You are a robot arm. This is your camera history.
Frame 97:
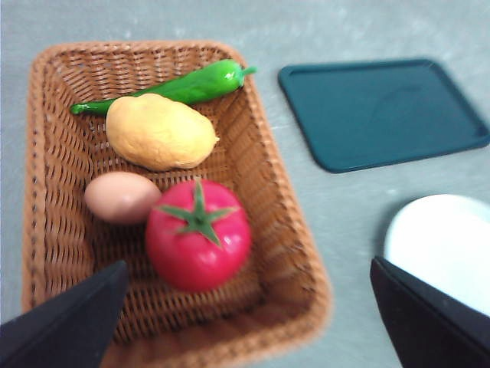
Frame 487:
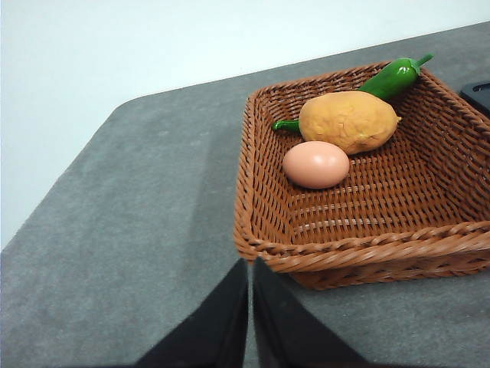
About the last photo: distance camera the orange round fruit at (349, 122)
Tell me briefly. 321mm.
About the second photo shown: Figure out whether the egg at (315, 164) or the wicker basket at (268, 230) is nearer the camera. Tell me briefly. Going with the wicker basket.
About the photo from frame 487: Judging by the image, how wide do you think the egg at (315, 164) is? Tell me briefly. Somewhere near 59mm.
